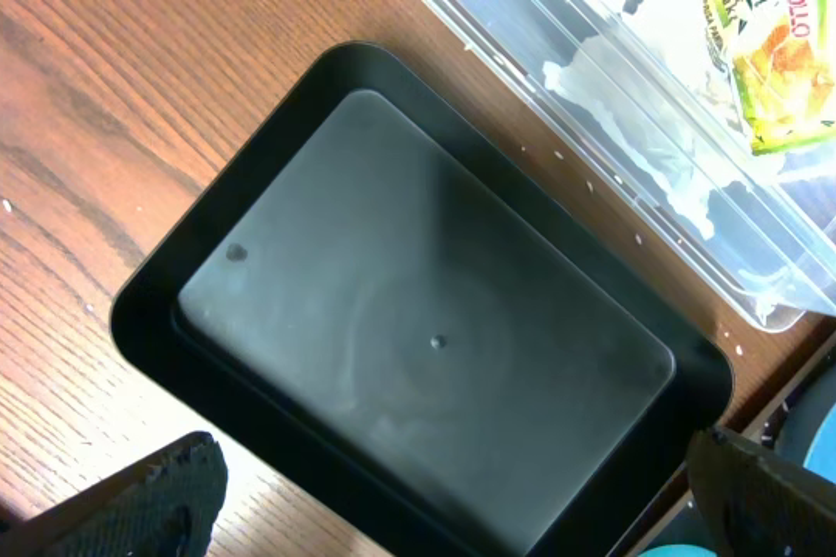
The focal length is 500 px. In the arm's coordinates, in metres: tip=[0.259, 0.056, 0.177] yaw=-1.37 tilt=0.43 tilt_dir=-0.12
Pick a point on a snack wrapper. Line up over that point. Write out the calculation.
Snack wrapper: at (777, 39)
Where the gripper would land: (403, 322)
Error right in the picture ~ 0.176 m
Error up in the picture ~ 0.143 m
Picture right, in the arm's axes = (cos(yaw), sin(yaw)) = (cos(-1.37), sin(-1.37)) = (0.199, -0.980)
Picture up, in the arm's axes = (-sin(yaw), cos(yaw)) = (0.980, 0.199)
Move = error right * picture right + error up * picture up = 0.176 * (0.199, -0.980) + 0.143 * (0.980, 0.199) = (0.175, -0.144) m
Goal = tip + move = (0.259, 0.056) + (0.175, -0.144) = (0.434, -0.088) m
Length of the move = sqrt(0.175**2 + (-0.144)**2) = 0.227 m
Lined up before moving (within 0.02 m)? 0.227 >= 0.02, so no
